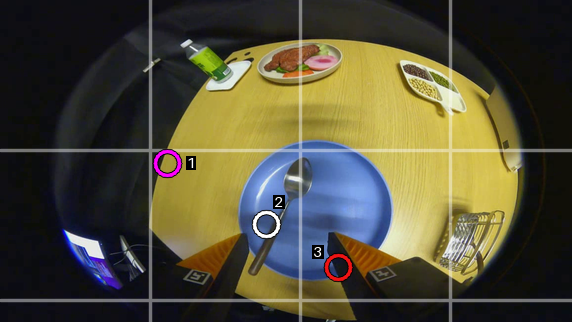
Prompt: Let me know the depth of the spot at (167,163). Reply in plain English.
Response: Measured from the camera, the spot at (167,163) is 355 mm away.

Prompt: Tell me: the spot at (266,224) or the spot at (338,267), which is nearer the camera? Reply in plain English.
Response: Looking at the spot at (266,224) and the spot at (338,267), what sits nearer the lens is the spot at (338,267).

